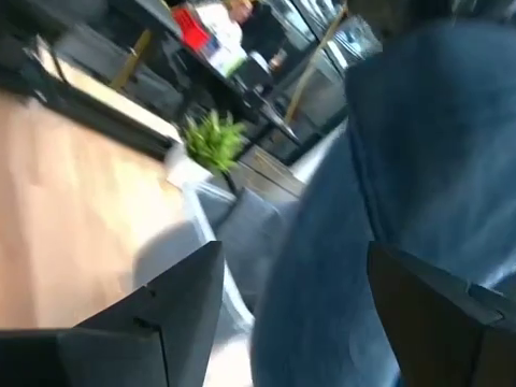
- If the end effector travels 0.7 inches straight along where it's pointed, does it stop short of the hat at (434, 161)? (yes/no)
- Yes
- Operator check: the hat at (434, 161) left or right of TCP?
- Right
